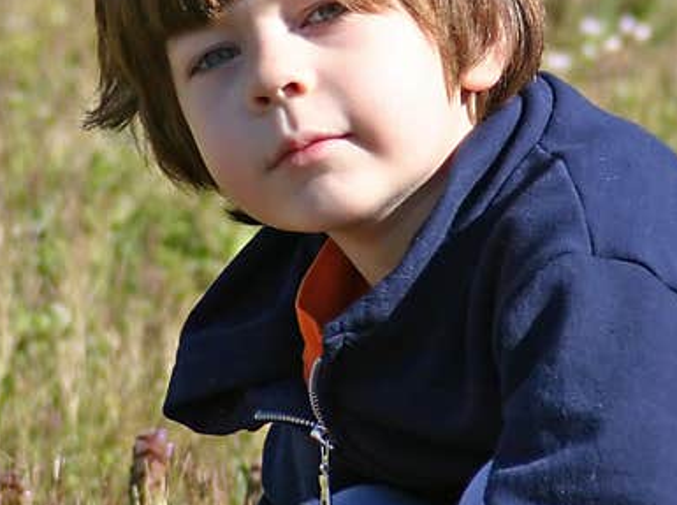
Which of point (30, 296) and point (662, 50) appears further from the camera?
point (662, 50)

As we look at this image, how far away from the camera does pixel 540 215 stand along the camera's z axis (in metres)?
4.94

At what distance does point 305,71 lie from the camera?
5186mm

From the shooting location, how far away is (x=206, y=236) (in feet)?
32.1

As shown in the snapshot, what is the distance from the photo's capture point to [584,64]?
38.2 feet

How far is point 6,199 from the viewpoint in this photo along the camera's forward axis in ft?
32.8

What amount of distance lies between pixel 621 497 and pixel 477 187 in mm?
730

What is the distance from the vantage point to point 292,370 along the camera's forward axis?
5.91m

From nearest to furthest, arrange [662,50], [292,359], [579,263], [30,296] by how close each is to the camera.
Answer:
[579,263] < [292,359] < [30,296] < [662,50]

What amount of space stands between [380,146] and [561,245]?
0.48m

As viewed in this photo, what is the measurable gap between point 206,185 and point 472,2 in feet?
2.92

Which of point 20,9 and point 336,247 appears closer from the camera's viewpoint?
point 336,247

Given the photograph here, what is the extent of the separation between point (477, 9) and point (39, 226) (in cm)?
411

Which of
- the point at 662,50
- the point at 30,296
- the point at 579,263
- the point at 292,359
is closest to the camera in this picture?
the point at 579,263

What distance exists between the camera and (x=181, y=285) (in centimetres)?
937

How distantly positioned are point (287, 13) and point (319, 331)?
0.58 meters

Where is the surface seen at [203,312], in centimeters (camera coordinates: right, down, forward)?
(-17, 8, 615)

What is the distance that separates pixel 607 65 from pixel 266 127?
627cm

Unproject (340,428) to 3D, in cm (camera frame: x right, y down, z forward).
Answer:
(0, 21, 563)

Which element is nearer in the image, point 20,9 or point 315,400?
point 315,400

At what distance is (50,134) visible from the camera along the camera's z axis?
10.6 meters

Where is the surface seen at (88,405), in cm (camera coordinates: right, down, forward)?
(-43, 26, 820)

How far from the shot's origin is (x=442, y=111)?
537 cm
